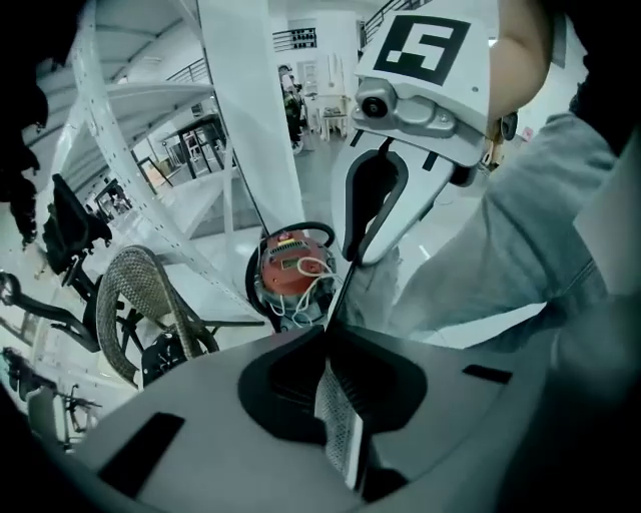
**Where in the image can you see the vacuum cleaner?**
(289, 270)

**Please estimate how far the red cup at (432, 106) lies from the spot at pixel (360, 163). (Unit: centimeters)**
can't see any red cup

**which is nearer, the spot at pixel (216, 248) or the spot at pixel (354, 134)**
spot at pixel (354, 134)

